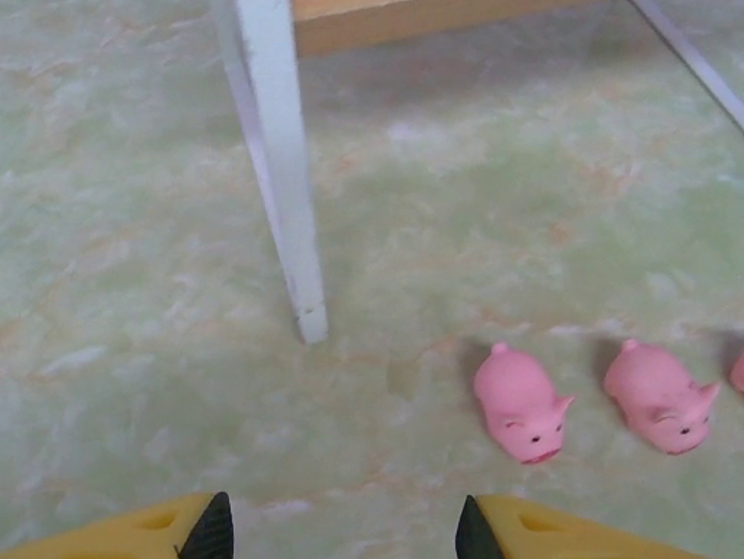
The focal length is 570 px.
If a hand at the photo's centre reaches for the magenta toy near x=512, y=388, does it go right or left?
[a] right
[b] left
[a]
With respect to the magenta toy, does a leftward slide of the gripper in the camera image move it toward it or away from it?
[a] toward it
[b] away from it
[b]
